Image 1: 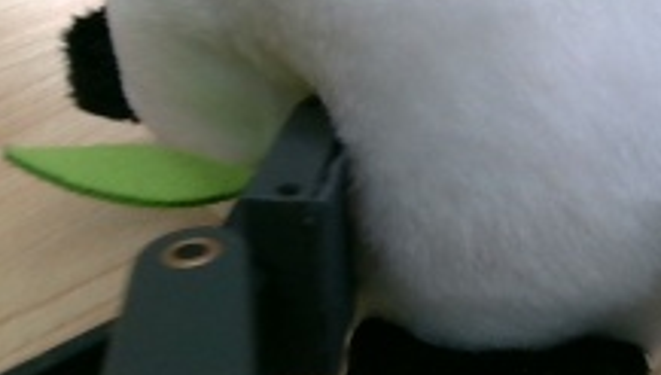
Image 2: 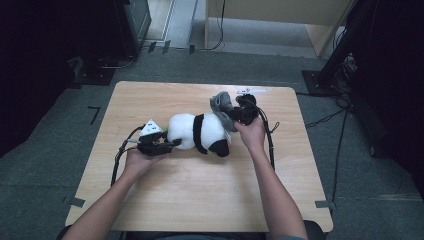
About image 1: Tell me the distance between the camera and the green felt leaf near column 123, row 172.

12 cm.

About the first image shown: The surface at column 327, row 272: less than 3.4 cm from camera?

No.

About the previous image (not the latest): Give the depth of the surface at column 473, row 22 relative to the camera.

7 cm.

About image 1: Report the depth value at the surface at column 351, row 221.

9 cm.

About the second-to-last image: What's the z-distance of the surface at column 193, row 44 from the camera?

10 cm.

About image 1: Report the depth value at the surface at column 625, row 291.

8 cm.

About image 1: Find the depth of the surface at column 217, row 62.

10 cm.

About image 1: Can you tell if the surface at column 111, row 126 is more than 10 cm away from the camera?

Yes.

